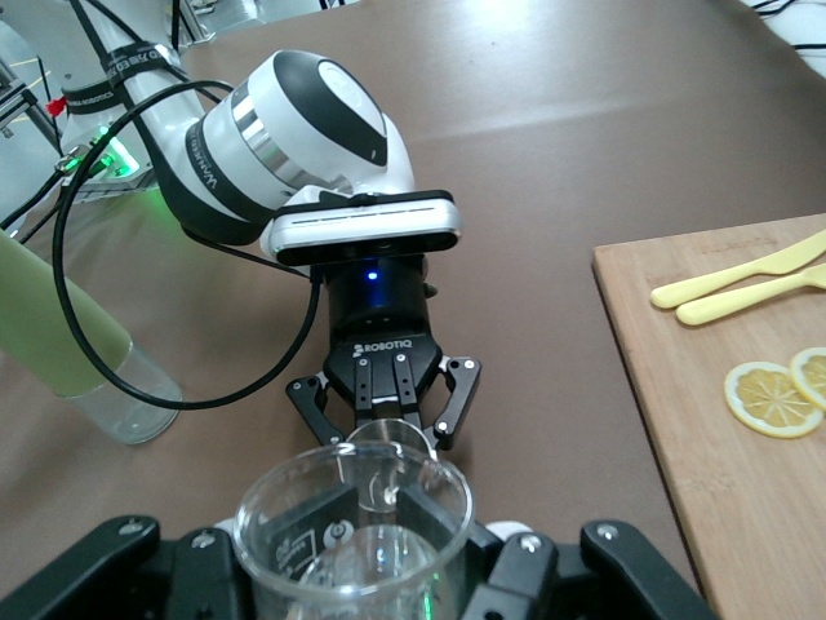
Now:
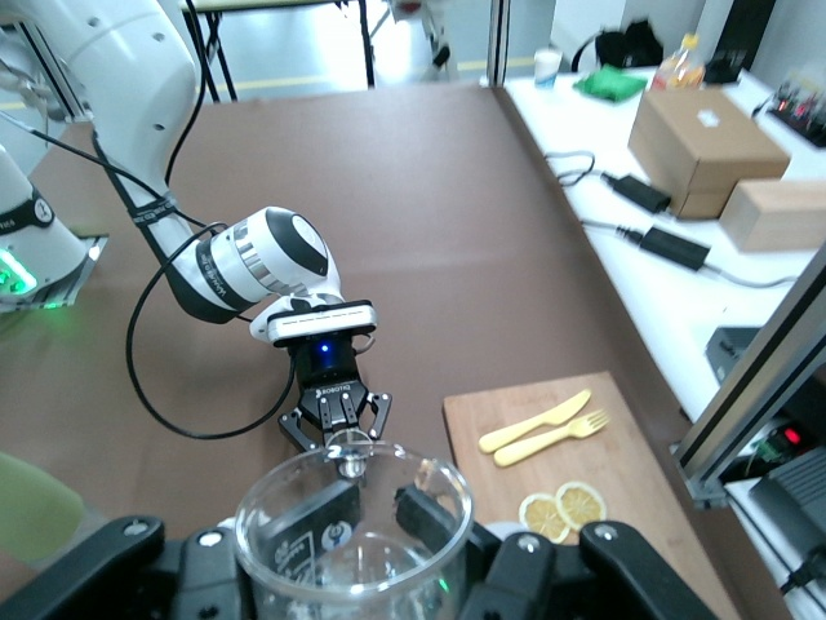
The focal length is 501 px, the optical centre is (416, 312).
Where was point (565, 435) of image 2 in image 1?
[799, 286]
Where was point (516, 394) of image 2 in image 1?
[708, 239]
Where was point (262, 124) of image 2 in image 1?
[373, 17]
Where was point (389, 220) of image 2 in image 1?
[516, 79]
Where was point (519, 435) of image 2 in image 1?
[717, 288]
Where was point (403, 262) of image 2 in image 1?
[535, 116]
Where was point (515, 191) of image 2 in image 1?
[687, 31]
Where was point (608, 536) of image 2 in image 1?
on the gripper
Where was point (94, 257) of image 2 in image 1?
hidden
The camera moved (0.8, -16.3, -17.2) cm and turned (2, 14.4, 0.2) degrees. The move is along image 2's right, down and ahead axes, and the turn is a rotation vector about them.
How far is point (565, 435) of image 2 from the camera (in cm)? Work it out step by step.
In image 1: (799, 286)
Lens distortion: small
Without the rotation = (799, 286) rotated by (-2, -14.4, -0.2) degrees = (628, 305)
Disparity in y = 305 - 435 = -130 px
Pixels from centre = 305 - 312 = -7 px
Depth = (focal length * move down - pixels from centre * move ahead) / disparity = (501 * (-16.3) - (-7) * (-17.2)) / (-130) = (-8166.3 - 120.4) / (-130) = -8286.7 / (-130) = 63.7 cm
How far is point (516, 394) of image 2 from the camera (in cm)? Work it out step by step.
In image 1: (708, 239)
Lens distortion: small
Without the rotation = (708, 239) rotated by (-2, -14.4, -0.2) degrees = (557, 263)
Disparity in y = 263 - 394 = -131 px
Pixels from centre = 263 - 312 = -49 px
Depth = (focal length * move down - pixels from centre * move ahead) / disparity = (501 * (-16.3) - (-49) * (-17.2)) / (-131) = (-8166.3 - 842.8) / (-131) = -9009.1 / (-131) = 68.8 cm
